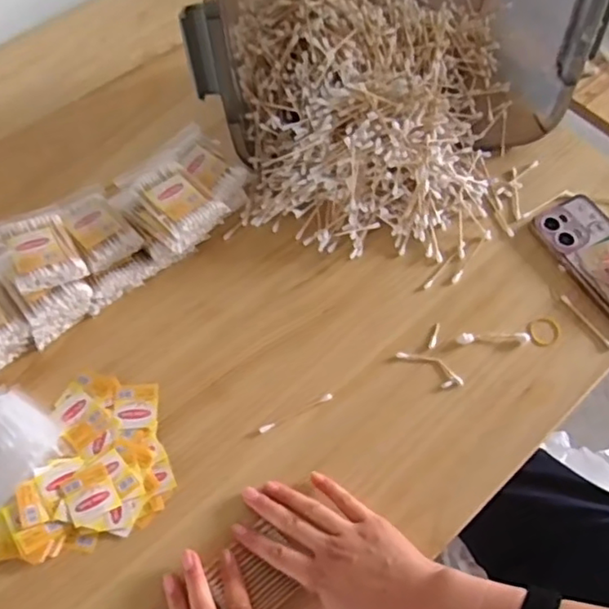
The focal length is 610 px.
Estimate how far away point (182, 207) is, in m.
0.575
